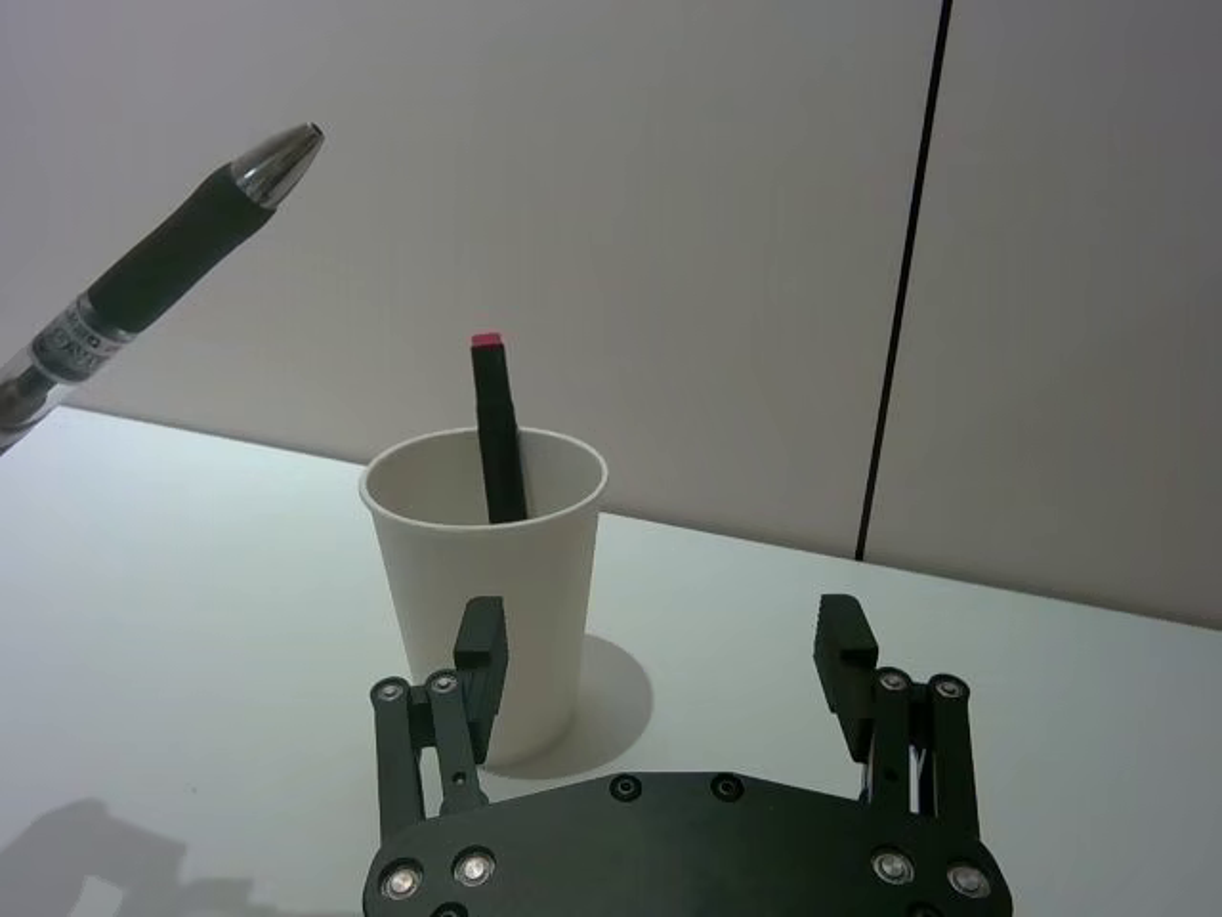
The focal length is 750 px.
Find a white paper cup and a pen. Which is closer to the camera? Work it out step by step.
White paper cup: pixel (447, 558), depth: about 24.0 cm
Pen: pixel (243, 191), depth: about 12.8 cm
Depths: 12.8 < 24.0
Closer: pen
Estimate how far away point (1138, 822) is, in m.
0.276
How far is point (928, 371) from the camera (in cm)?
39.2
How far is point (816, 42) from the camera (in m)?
0.352
